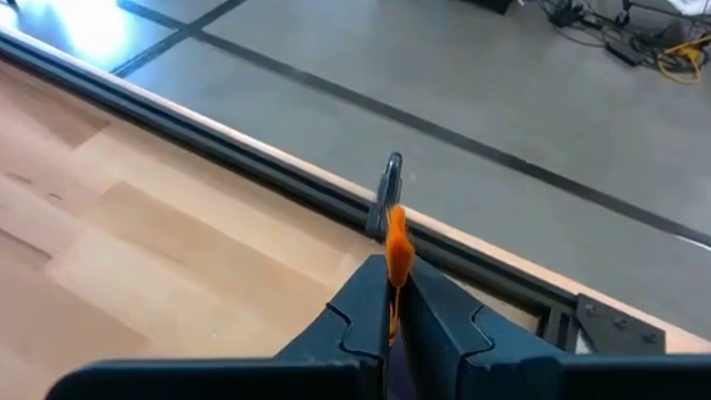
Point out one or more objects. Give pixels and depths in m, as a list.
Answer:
- thin orange-tipped paintbrush (397,254): 0.091 m

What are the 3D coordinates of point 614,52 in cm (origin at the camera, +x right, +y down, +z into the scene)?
(139.7, -79.7, 216.9)

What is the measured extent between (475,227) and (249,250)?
1.188 meters

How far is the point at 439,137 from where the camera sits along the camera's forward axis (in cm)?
163.8

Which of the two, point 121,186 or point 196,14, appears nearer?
point 121,186

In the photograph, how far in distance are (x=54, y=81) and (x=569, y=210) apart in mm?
1530

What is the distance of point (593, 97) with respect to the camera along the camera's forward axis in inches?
75.62

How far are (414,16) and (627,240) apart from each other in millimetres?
1509

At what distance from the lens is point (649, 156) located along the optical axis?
1706mm

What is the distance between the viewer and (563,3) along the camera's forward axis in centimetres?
230.3

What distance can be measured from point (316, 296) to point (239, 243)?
71mm

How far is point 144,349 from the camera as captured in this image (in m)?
0.254

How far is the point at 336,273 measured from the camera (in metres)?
0.299

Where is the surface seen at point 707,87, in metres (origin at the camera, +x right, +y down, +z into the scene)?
(1.819, -0.581, 2.064)

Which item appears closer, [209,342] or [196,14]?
[209,342]

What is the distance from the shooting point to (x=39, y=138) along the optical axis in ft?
1.142

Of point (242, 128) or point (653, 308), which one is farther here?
point (242, 128)

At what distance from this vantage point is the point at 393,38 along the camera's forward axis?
2.044 m
